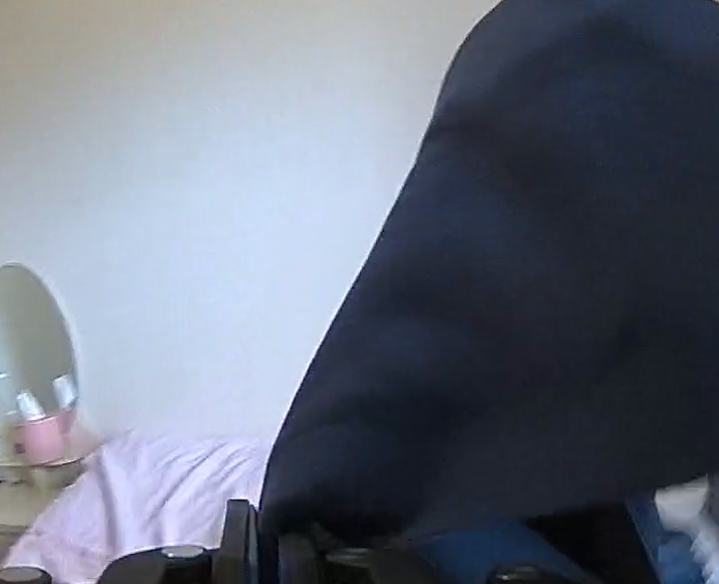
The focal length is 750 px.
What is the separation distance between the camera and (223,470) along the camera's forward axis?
1456 millimetres

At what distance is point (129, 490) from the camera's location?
4.941 feet

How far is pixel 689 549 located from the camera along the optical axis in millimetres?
1046

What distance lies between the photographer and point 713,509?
130.2 cm
